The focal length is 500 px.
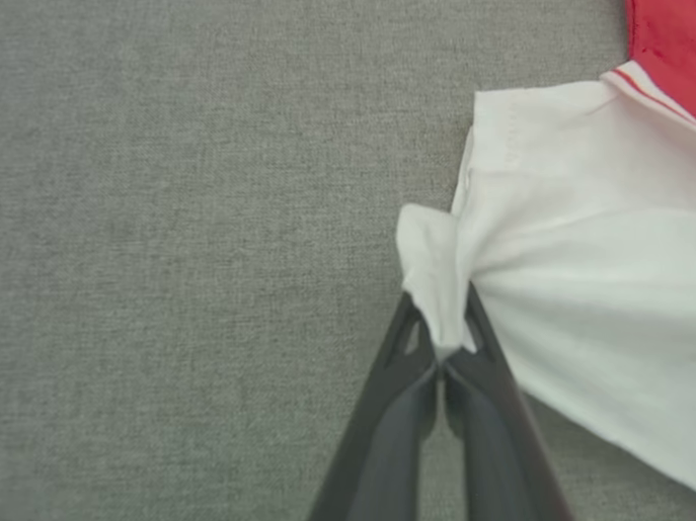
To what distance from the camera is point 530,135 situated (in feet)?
0.498

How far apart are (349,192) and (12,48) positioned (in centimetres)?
13.8

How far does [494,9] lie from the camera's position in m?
0.182

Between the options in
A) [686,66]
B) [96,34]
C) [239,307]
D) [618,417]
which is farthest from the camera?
[96,34]

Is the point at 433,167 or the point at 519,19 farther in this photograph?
the point at 519,19

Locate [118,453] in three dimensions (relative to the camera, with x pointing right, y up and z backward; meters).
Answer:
(-0.056, -0.048, -0.131)

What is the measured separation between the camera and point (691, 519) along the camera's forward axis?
0.113 metres

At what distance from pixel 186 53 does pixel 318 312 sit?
108 millimetres

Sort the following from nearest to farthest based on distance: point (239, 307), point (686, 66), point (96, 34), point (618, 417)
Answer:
1. point (618, 417)
2. point (239, 307)
3. point (686, 66)
4. point (96, 34)

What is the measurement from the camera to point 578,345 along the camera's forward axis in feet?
0.396

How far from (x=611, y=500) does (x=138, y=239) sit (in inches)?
5.84

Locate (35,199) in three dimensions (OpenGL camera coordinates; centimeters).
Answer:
(-9.3, 1.8, -16.1)

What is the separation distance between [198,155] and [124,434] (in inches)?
3.27

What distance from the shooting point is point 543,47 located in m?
0.172

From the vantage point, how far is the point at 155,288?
14.5 centimetres

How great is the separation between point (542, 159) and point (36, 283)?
5.96 inches

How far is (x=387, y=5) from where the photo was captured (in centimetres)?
18.6

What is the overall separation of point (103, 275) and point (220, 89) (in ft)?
0.234

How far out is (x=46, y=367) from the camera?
0.140 metres

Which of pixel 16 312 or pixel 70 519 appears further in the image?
pixel 16 312

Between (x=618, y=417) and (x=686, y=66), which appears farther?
(x=686, y=66)

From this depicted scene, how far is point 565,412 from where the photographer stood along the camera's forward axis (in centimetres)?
12.2

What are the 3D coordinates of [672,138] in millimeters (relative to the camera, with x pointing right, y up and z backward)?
(105, 40, -147)
